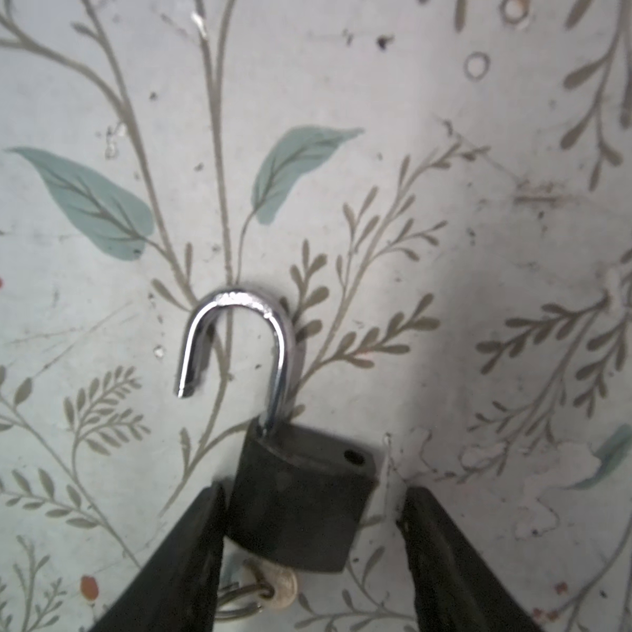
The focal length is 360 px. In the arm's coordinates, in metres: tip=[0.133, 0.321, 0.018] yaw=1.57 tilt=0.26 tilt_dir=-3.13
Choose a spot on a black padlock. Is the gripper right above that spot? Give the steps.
Black padlock: pixel (304, 483)
Spot straight below the gripper: (312, 508)
Error right in the picture ≈ -0.002 m
Error up in the picture ≈ 0.014 m
Picture right, in the arm's axes = (cos(yaw), sin(yaw)) = (cos(1.57), sin(1.57)) = (0.001, 1.000)
Picture up, in the arm's axes = (-sin(yaw), cos(yaw)) = (-1.000, 0.001)
Move = error right × picture right + error up × picture up = -0.002 × (0.001, 1.000) + 0.014 × (-1.000, 0.001) = (-0.014, -0.002) m
Target = tip + move = (0.133, 0.321) + (-0.014, -0.002) = (0.119, 0.319) m
Distance to move = √((-0.014)² + (-0.002)²) = 0.014 m
Lined up (within 0.02 m)? 0.014 < 0.02, so yes
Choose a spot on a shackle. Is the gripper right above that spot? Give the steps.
Shackle: pixel (230, 297)
Spot straight below the gripper: (312, 508)
Error right in the picture ≈ -0.019 m
Error up in the picture ≈ 0.054 m
Picture right, in the arm's axes = (cos(yaw), sin(yaw)) = (cos(1.57), sin(1.57)) = (0.001, 1.000)
Picture up, in the arm's axes = (-sin(yaw), cos(yaw)) = (-1.000, 0.001)
Move = error right × picture right + error up × picture up = -0.019 × (0.001, 1.000) + 0.054 × (-1.000, 0.001) = (-0.054, -0.019) m
Target = tip + move = (0.133, 0.321) + (-0.054, -0.019) = (0.079, 0.302) m
Distance to move = √((-0.054)² + (-0.019)²) = 0.057 m
Lined up (within 0.02 m)? 0.057 ≥ 0.02, so no
